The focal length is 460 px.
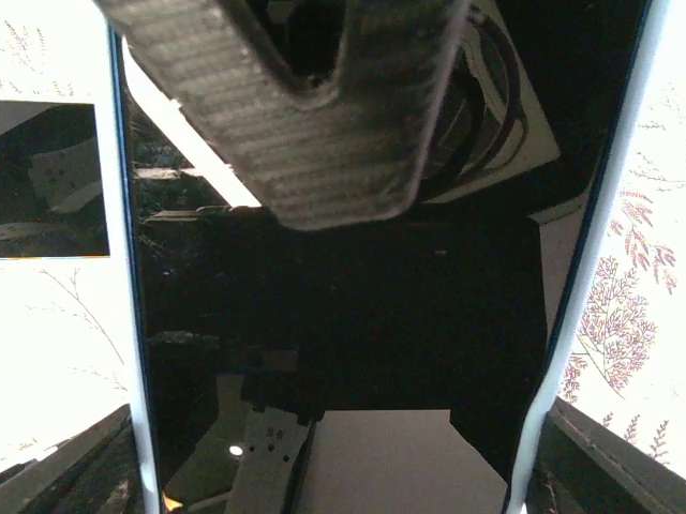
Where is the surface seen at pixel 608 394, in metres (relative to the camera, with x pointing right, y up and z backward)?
(0.151, -0.079, -0.265)

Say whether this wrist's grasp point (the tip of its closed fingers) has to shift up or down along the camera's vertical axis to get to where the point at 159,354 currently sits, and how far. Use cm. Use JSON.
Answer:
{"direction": "up", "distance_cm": 1.7}

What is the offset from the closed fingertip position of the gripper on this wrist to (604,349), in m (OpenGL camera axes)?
(0.150, -0.018, -0.170)

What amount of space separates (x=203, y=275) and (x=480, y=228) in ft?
0.15

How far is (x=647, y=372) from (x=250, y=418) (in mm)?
271

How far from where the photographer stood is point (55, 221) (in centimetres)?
19.6

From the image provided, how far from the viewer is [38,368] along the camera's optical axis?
203mm

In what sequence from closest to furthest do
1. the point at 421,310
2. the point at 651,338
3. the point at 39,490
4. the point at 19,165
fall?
the point at 39,490 → the point at 421,310 → the point at 19,165 → the point at 651,338

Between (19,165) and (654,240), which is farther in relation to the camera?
(654,240)

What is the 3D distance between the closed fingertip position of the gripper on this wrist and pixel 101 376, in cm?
16.1

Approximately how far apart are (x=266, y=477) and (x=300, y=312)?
1.39 inches

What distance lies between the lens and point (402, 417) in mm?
87

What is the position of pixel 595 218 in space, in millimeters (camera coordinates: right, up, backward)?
(40, 6, -73)

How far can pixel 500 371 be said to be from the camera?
8.4 cm

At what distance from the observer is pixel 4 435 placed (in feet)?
0.66

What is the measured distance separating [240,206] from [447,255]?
1.40 inches

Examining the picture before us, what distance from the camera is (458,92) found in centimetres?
7.0

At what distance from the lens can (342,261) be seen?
78 mm

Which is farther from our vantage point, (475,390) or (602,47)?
(475,390)

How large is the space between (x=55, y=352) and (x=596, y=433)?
21.8 cm

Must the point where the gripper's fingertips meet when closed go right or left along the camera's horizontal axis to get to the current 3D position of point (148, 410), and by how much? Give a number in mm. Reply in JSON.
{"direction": "left", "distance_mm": 35}

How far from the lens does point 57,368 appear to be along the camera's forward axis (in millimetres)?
205

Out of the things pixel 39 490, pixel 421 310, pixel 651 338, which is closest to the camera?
pixel 39 490

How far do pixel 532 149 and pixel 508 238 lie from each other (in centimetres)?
1.5

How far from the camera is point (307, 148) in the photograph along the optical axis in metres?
0.05

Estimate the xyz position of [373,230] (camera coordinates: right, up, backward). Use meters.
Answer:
(0.005, 0.004, -0.077)

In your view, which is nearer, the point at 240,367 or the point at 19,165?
the point at 240,367
